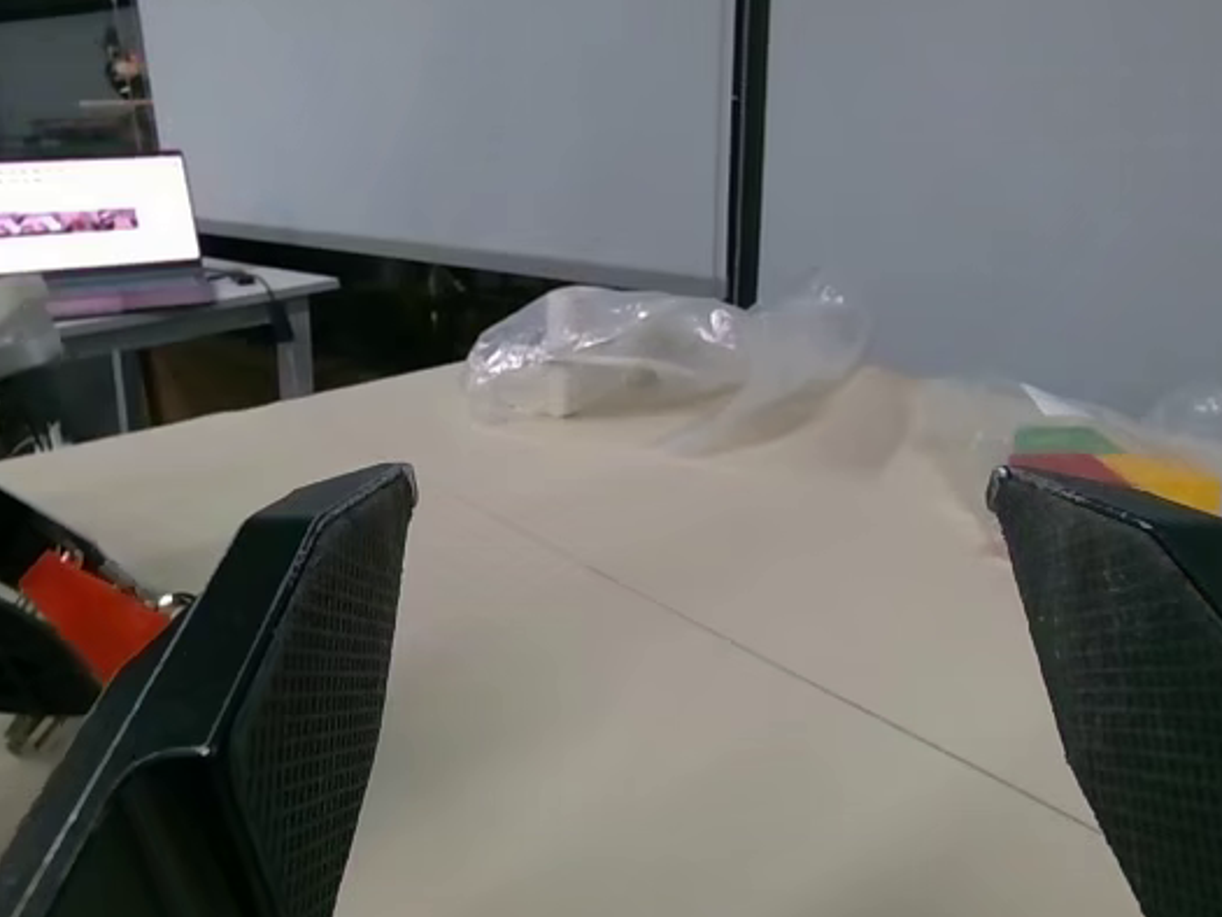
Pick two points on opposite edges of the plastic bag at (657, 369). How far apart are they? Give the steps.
Physical size ~ 27.6 cm
Edge pixels: (466, 373), (852, 365)
Size in the image = sqrt((852 - 466)**2 + (373 - 365)**2) = 386 px
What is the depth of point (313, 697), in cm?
7.1
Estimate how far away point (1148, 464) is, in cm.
42.3
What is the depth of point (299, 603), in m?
0.07
